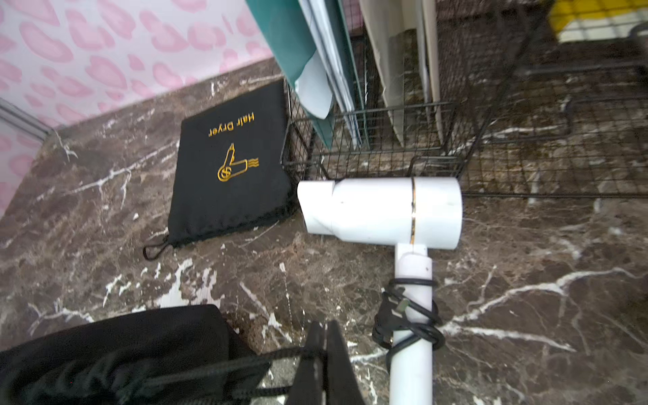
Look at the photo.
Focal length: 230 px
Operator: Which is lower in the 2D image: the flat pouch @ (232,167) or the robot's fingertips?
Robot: the robot's fingertips
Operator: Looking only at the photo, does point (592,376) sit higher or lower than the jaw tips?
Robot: lower
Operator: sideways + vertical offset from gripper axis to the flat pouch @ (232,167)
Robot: left: 149 mm / down: 28 mm
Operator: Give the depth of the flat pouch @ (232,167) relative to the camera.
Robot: 368 mm
